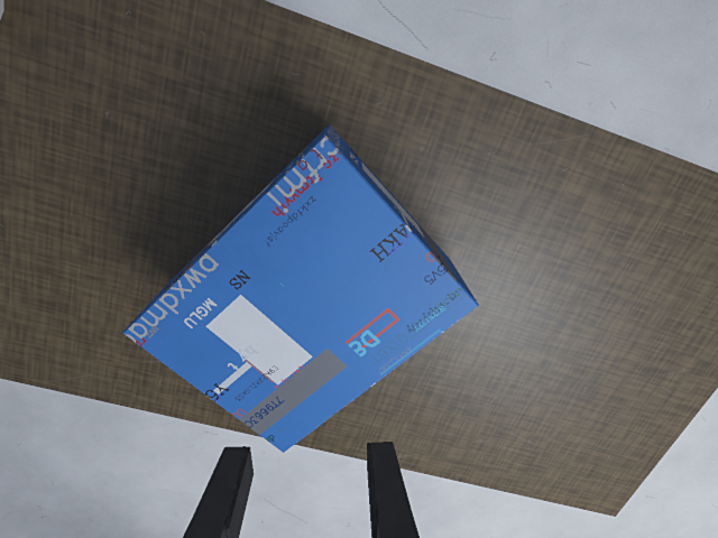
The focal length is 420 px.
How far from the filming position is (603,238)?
0.865 ft

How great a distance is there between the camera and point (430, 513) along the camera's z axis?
355 millimetres

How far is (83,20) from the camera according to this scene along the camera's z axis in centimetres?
21.1

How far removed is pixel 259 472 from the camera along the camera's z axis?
0.331 meters

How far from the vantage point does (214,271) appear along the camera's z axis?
19.6 cm

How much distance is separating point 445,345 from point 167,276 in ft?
0.615

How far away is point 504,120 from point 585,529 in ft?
1.170

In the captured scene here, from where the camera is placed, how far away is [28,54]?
21.6cm

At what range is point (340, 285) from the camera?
0.201 m

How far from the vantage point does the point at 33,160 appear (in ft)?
0.773

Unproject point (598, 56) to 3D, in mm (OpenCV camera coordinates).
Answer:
(127, -113, 225)

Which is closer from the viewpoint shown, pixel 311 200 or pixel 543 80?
pixel 311 200

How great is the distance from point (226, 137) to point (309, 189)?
3.24 inches

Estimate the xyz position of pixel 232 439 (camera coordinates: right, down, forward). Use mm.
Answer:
(-95, 129, 318)

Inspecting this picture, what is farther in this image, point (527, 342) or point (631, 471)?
point (631, 471)

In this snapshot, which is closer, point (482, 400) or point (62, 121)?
point (62, 121)

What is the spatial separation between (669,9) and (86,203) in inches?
13.08

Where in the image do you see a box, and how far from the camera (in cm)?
(304, 297), 20.3 cm
